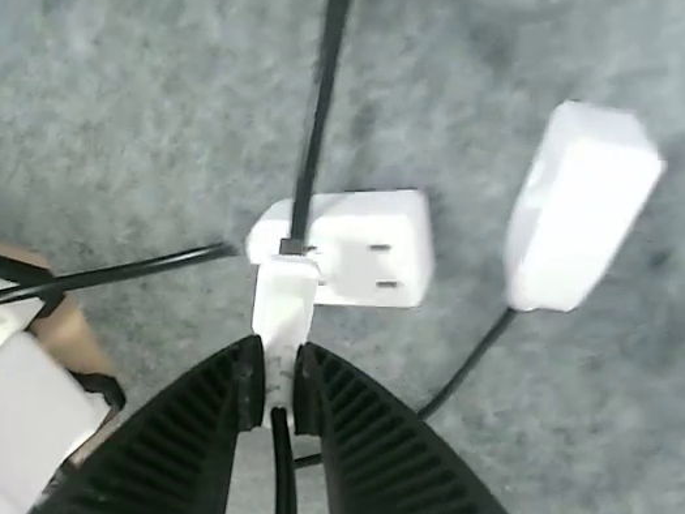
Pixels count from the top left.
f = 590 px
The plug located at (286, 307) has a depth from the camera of 13.2 cm.
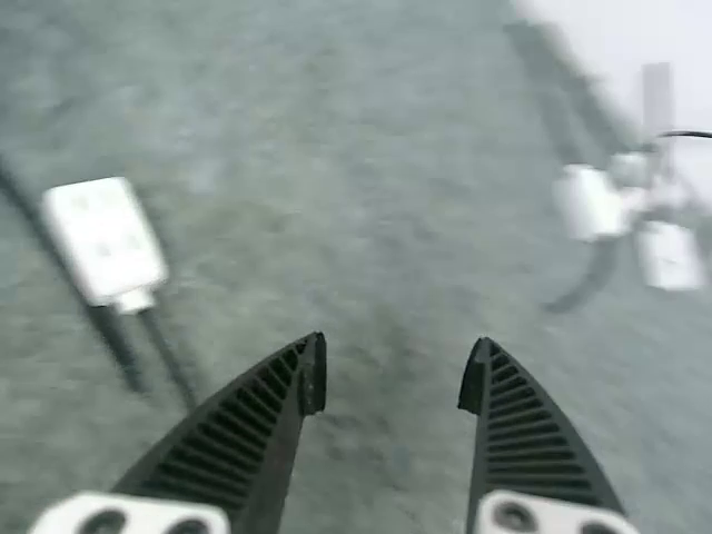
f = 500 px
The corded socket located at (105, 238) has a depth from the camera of 21.1 cm.
